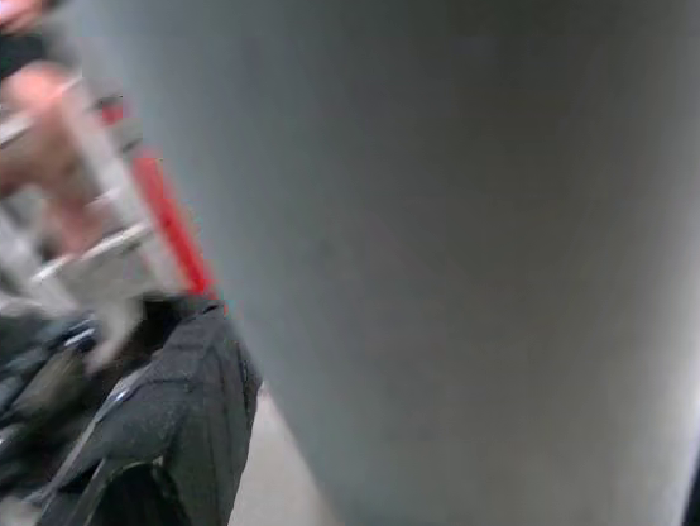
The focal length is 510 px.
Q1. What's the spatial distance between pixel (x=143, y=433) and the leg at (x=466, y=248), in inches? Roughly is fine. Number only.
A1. 2

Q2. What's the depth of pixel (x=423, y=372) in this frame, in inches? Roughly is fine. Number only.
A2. 2

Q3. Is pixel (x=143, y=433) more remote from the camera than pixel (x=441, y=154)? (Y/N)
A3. Y

